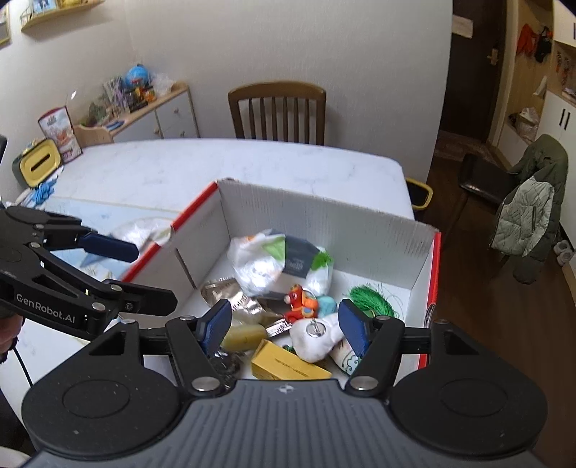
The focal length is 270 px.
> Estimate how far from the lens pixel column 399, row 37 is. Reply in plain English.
The depth of pixel column 399, row 37 is 82.8 cm.
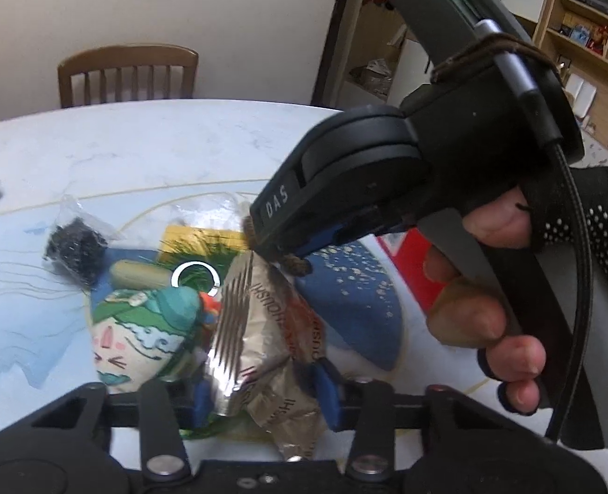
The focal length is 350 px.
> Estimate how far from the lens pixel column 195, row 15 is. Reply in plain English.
The depth of pixel column 195, row 15 is 97.0 cm.
